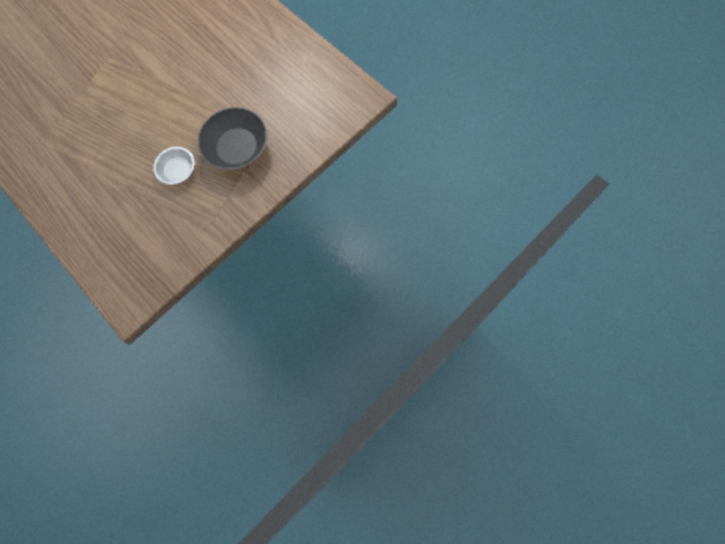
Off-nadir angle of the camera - 16 degrees
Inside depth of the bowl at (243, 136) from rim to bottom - 3.0 centimeters
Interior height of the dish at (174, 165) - 1.5 centimeters
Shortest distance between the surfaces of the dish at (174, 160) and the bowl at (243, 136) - 2.2 centimeters
